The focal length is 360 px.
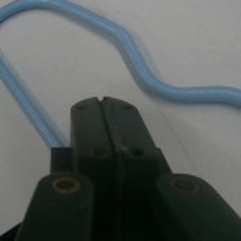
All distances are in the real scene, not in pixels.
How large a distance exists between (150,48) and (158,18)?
11mm

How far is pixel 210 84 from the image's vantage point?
0.111 m

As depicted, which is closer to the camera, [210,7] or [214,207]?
[214,207]

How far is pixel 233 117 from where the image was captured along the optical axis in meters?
0.108

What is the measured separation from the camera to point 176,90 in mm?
111

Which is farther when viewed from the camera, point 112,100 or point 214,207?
point 112,100

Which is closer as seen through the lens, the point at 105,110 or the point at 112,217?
the point at 112,217

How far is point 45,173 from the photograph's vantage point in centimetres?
11.4

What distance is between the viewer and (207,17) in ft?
0.381

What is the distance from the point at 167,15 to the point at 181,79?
0.89 inches

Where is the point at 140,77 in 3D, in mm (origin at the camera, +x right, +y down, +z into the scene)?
(6, -14, 115)

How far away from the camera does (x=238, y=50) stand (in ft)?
0.367

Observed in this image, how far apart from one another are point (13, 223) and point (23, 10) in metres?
0.077

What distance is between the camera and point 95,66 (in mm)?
119

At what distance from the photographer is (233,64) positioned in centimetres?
11.1

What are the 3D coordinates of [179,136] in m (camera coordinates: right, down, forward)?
(0.017, 0.005, 0.109)
